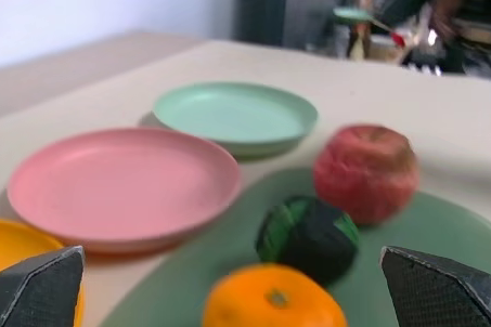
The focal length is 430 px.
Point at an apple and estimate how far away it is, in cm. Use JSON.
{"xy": [365, 168], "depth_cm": 30.0}
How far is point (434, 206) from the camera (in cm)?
36.0
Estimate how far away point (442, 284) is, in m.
0.08
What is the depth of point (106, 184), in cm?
37.2
